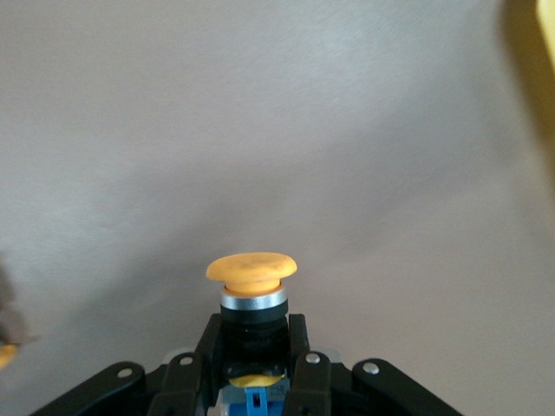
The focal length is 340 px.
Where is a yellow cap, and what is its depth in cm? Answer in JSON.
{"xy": [249, 275], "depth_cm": 13.2}
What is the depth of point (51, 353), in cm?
28.0
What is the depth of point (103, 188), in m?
0.254
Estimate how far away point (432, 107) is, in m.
0.257
